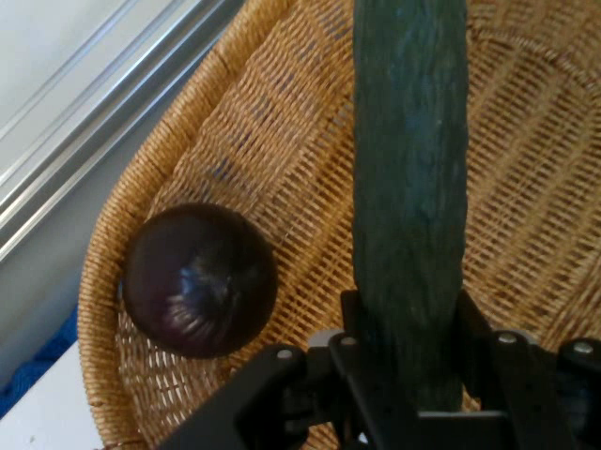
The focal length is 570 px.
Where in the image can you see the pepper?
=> No pepper in view, so I can't say.
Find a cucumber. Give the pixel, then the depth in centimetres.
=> (410,187), 14.5 cm
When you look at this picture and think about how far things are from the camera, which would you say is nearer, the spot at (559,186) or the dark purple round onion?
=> The dark purple round onion sits closer.
